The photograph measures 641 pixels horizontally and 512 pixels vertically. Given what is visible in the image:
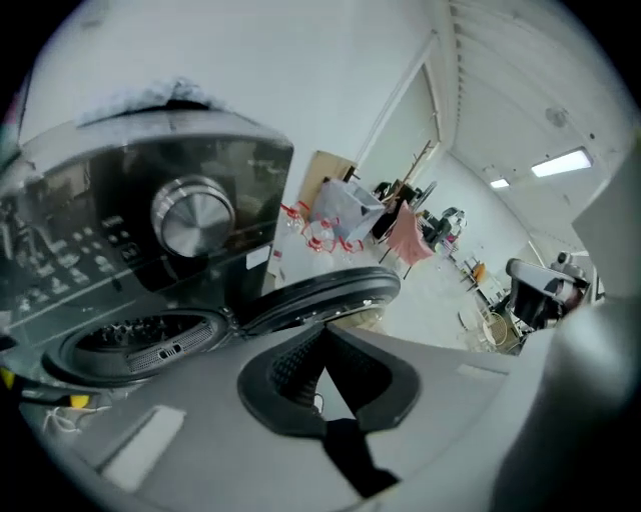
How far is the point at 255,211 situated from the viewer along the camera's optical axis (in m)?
0.152

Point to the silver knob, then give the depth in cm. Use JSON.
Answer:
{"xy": [193, 215], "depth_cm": 9.0}

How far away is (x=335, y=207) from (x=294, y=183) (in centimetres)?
39.5

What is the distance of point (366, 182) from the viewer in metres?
2.321

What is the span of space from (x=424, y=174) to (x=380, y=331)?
15.707 feet

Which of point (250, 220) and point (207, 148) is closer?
point (207, 148)

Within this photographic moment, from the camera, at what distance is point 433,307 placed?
6.671 ft

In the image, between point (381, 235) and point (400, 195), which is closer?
point (400, 195)

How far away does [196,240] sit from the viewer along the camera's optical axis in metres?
0.102

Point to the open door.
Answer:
(321, 298)

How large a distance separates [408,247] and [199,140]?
221.5 cm

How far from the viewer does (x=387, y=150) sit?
6.351 ft

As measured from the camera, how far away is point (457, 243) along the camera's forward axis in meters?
3.844

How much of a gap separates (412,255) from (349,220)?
1.307 metres

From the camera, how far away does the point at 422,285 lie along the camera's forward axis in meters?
2.314

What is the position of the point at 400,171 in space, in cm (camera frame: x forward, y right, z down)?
(287.6, 169.5, -178.4)

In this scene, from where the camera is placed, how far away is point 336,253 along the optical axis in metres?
1.056

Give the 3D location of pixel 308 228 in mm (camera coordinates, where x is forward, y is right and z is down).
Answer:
(767, -71, -124)

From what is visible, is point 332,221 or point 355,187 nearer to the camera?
point 332,221
